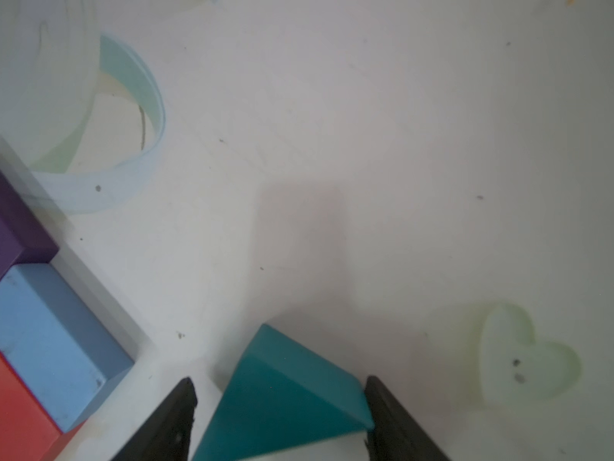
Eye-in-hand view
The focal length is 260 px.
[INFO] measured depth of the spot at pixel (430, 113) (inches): 4.2
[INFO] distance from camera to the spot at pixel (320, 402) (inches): 2.9
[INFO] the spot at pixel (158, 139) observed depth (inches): 4.3
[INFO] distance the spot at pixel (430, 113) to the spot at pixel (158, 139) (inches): 4.4
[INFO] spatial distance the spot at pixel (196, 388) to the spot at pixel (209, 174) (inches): 3.3
